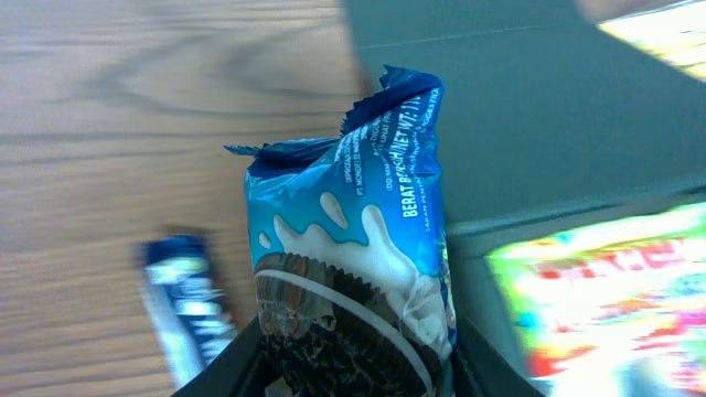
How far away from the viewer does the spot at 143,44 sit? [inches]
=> 10.2 inches or so.
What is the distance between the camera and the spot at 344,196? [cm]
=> Estimated at 6.5 centimeters.
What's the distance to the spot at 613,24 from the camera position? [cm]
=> 28.4 centimeters from the camera.
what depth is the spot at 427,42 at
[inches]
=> Around 10.6 inches.
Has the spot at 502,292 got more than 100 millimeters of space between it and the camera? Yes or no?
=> yes
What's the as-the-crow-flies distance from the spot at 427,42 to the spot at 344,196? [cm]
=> About 24.2 centimeters.
